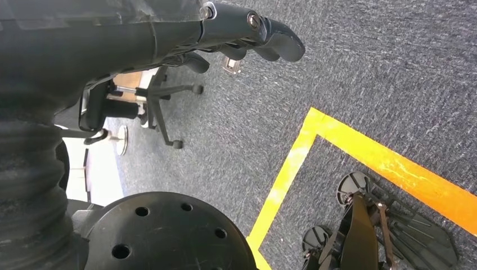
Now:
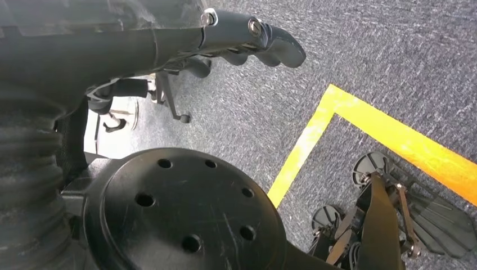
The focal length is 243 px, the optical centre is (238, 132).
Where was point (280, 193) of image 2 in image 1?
[270, 215]
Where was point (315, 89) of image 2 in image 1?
[297, 112]
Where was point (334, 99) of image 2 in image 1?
[316, 122]
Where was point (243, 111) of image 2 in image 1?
[230, 134]
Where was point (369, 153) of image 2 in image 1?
[351, 173]
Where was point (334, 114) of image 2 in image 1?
[317, 136]
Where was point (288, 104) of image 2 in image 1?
[273, 127]
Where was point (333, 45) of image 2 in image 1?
[311, 71]
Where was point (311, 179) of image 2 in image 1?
[299, 200]
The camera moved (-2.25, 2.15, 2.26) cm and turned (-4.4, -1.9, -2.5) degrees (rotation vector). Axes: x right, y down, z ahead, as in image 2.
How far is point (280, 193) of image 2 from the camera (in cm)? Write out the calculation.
Match in image 1: (270, 215)
Lens distortion: small
With the camera's turn undone = (270, 215) rotated by (4.4, 1.9, 2.5) degrees = (274, 196)
Disparity in x = 274 − 280 = -6 px, too small to triangulate
Depth ≈ 105.7 cm
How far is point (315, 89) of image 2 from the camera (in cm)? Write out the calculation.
Match in image 1: (297, 112)
Lens distortion: small
With the camera's turn undone = (297, 112) rotated by (4.4, 1.9, 2.5) degrees = (307, 96)
Disparity in x = 307 − 315 = -8 px, too small to triangulate
Depth ≈ 92.4 cm
